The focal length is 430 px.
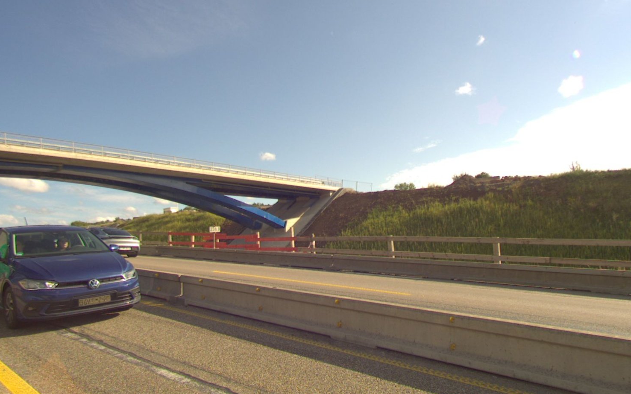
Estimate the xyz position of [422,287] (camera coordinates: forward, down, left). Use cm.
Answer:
(976, 205, -250)

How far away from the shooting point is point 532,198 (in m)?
44.5

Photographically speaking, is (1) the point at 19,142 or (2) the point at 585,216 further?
(2) the point at 585,216

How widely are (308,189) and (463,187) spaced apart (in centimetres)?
2154

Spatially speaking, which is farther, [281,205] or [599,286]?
[281,205]

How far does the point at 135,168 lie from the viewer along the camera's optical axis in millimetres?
42773

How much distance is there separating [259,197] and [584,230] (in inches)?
1692

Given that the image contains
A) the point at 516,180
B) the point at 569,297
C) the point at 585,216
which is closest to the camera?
the point at 569,297

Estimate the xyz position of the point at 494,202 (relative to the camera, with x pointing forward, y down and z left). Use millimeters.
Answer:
(46512, 578, -19741)

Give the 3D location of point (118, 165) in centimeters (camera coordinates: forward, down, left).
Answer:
(4145, -290, 1887)

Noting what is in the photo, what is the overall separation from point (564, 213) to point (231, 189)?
3756cm

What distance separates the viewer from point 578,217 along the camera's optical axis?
38658 mm

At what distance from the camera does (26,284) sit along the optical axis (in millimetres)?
6504

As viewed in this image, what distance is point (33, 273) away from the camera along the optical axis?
663cm

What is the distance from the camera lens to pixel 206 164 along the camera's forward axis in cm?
4930

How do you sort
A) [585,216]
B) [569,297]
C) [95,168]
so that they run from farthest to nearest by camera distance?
[95,168] → [585,216] → [569,297]

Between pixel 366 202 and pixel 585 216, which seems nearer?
pixel 585 216

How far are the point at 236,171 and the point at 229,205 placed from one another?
445 centimetres

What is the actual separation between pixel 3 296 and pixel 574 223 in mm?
41747

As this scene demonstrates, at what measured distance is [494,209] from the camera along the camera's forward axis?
45.3 meters

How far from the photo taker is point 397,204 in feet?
185

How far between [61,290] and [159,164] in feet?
133

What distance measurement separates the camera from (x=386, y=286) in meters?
10.1
